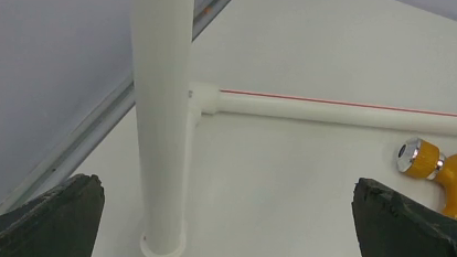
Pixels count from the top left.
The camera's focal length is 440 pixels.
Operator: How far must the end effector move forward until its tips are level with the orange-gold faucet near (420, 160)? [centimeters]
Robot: 16.9 centimeters.
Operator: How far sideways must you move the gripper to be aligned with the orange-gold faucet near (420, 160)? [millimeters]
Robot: 185 millimeters right.
